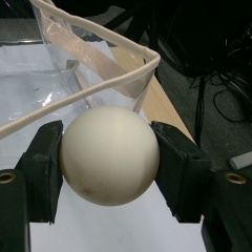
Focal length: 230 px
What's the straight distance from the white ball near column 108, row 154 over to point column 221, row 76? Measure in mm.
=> 1767 millimetres
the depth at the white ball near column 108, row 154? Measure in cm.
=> 7.9 centimetres
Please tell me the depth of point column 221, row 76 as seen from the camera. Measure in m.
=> 1.686 metres
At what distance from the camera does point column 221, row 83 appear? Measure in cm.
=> 167.8 centimetres
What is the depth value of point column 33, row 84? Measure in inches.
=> 15.0 inches
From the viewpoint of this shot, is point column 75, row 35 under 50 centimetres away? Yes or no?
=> yes
